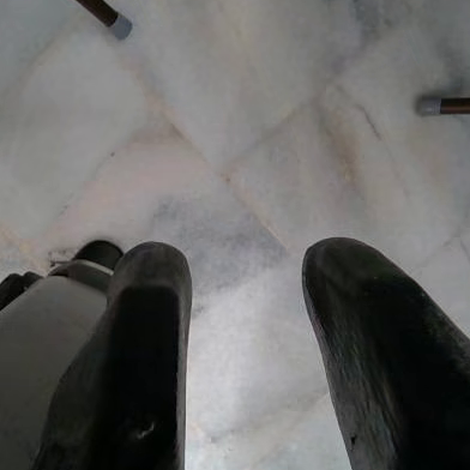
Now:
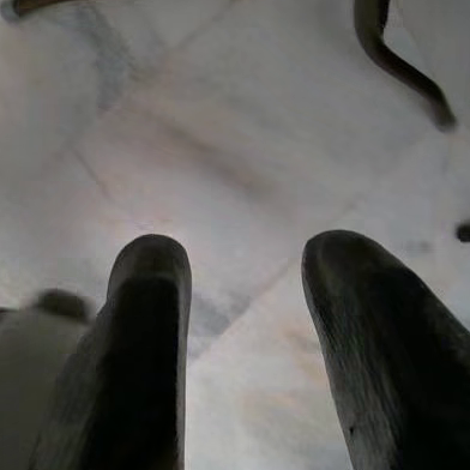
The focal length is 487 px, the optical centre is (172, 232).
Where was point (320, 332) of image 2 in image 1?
on the gripper
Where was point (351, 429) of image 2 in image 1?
on the gripper
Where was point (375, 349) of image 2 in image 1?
on the gripper
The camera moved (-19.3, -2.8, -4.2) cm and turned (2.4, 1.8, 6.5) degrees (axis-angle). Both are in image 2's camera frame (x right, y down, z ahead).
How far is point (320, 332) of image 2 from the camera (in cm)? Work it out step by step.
In image 1: it moves with the camera, so can't triangulate
Depth by eye ≈ 9.0 cm
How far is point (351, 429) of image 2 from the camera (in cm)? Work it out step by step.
In image 1: it moves with the camera, so can't triangulate
Depth by eye ≈ 7.4 cm
